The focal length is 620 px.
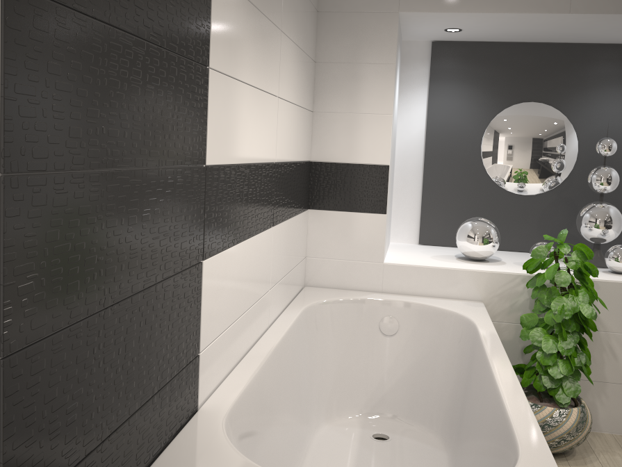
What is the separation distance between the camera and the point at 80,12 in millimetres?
1076

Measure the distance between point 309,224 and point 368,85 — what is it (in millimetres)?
861

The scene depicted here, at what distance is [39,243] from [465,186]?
3.54 m

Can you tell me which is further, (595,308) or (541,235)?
(541,235)

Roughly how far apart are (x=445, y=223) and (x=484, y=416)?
2.08 meters

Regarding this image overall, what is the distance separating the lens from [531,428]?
73.0 inches

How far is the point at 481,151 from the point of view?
4147 mm

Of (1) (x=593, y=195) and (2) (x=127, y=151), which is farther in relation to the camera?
(1) (x=593, y=195)

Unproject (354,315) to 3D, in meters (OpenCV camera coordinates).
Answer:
(0.24, 0.45, 3.39)

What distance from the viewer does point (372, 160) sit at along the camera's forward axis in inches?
137

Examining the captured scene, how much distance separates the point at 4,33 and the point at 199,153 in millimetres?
851

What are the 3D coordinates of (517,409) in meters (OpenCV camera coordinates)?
(0.66, 0.56, 1.99)

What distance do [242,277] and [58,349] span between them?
119 centimetres

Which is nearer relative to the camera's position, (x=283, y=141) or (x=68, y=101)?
(x=68, y=101)

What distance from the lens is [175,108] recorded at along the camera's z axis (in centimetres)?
152

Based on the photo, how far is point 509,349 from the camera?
11.4 feet

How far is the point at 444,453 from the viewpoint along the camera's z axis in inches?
119

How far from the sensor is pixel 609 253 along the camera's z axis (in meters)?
3.54

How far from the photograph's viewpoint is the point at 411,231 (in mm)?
4322

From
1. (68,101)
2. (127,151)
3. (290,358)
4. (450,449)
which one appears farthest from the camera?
(450,449)

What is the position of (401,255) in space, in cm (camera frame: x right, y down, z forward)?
(56, 13, 382)

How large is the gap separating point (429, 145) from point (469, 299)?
122 centimetres

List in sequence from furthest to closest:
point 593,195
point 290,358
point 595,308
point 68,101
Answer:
point 593,195, point 595,308, point 290,358, point 68,101
